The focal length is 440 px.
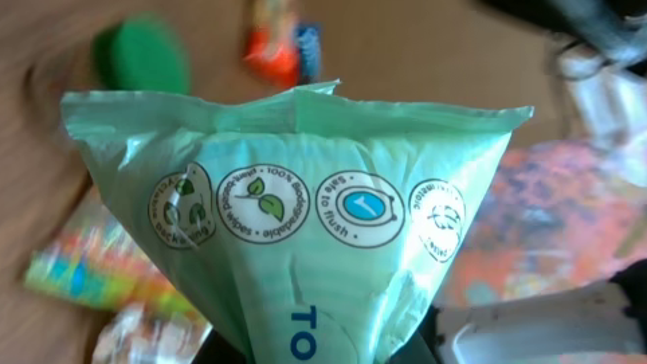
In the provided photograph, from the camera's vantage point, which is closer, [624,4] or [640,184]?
[624,4]

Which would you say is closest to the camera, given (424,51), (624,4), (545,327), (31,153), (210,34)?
(624,4)

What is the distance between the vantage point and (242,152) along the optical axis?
0.230 feet

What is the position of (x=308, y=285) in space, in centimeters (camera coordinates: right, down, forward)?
(-0.2, 1.4, 5.9)

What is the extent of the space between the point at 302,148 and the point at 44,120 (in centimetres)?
27.8

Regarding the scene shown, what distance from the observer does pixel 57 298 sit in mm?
268

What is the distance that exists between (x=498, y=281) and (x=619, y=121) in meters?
0.476

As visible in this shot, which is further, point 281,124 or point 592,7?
point 592,7

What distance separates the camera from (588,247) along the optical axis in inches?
41.46

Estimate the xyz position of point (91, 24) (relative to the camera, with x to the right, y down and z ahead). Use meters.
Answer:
(-0.190, -0.128, 0.343)

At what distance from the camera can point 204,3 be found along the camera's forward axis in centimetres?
52.1

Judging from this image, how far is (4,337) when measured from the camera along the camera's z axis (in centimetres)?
23.5

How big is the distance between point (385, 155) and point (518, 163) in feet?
3.397

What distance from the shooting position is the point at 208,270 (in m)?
0.063

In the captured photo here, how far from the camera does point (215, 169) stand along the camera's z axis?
68mm

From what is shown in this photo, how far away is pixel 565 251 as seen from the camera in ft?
3.518

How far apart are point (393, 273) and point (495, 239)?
1135mm

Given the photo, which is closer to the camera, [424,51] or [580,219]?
[424,51]

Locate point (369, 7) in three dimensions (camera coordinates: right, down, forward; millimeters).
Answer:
(96, -364, 902)

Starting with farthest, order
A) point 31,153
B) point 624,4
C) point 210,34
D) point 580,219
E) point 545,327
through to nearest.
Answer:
point 580,219 → point 210,34 → point 545,327 → point 31,153 → point 624,4

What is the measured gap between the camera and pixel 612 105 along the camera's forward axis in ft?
2.922

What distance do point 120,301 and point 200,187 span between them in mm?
255

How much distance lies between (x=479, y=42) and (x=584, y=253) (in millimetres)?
571
